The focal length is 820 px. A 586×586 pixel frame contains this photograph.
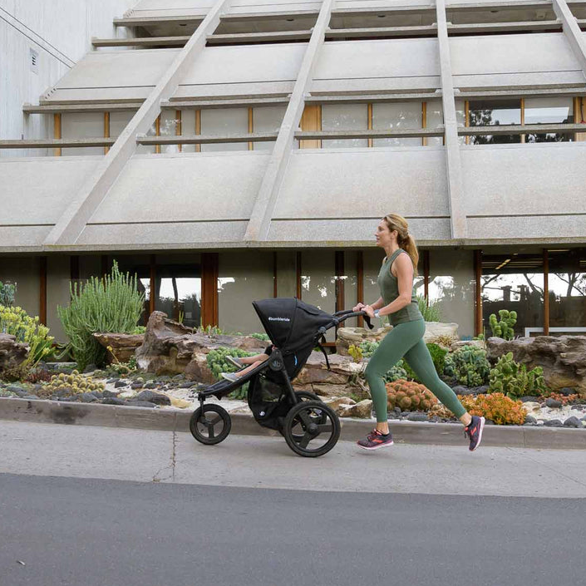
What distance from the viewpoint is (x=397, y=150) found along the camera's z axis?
18184 millimetres

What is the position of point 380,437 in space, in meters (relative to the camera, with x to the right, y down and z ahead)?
(0.77, 1.28, 7.39)

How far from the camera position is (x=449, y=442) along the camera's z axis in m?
8.03

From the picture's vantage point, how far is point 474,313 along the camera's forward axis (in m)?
16.2

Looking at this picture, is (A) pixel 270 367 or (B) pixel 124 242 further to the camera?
(B) pixel 124 242

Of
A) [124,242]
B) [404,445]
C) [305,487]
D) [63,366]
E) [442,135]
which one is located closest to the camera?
[305,487]

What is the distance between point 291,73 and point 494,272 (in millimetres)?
8885

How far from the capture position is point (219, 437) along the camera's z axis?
746 cm

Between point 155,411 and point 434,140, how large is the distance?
566 inches

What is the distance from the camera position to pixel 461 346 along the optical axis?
11.9 m

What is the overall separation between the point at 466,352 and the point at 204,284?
23.3 feet

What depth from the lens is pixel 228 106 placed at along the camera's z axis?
67.1 ft

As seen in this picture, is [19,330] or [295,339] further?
[19,330]

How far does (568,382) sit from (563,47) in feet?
47.9

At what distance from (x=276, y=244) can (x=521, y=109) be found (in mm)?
9166

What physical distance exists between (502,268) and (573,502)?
1066 cm

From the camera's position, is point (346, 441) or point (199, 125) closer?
point (346, 441)

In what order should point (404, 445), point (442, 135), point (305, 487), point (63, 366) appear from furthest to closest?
point (442, 135) → point (63, 366) → point (404, 445) → point (305, 487)

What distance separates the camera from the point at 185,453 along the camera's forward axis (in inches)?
280

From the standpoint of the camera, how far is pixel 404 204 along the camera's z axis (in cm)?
1601

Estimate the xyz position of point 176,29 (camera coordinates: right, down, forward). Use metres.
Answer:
(-3.98, -9.01, 27.73)

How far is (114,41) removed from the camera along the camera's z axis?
25792mm

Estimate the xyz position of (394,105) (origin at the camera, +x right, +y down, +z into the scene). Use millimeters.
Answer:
(2616, -4828, 21177)
